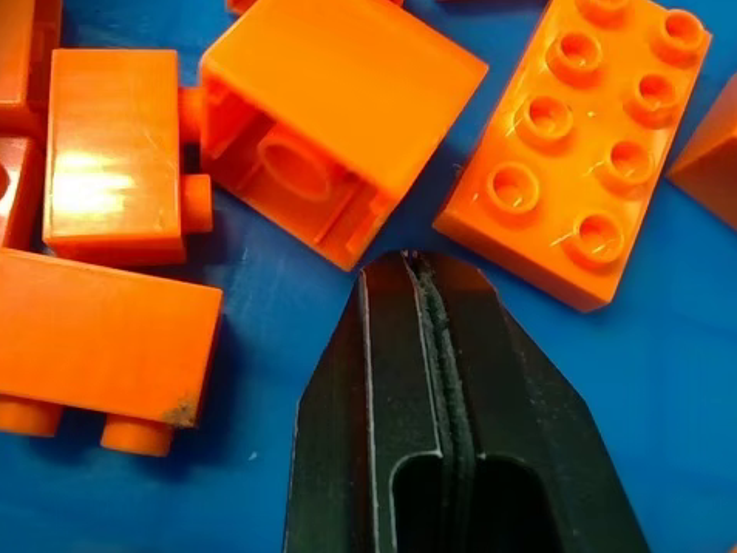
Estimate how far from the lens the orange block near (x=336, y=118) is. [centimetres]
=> The depth is 8.2 cm.
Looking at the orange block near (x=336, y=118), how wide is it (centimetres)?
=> 3.3 cm, roughly.
